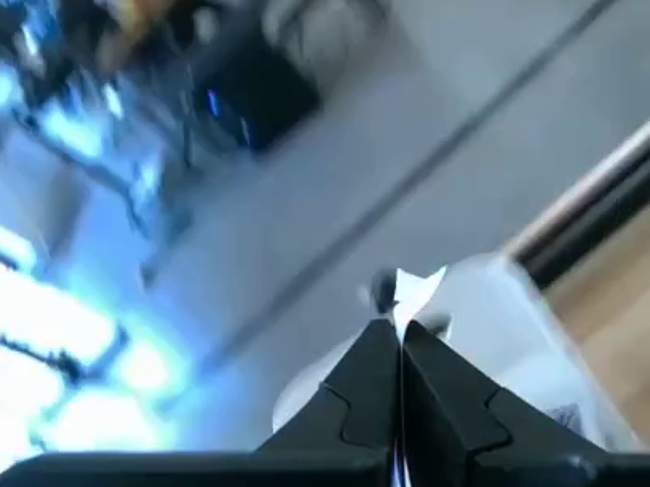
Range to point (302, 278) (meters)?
Estimated at 2.09 m.
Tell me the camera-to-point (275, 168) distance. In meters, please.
2.81 m or so.
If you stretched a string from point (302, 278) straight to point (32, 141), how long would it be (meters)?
roughly 2.22 m
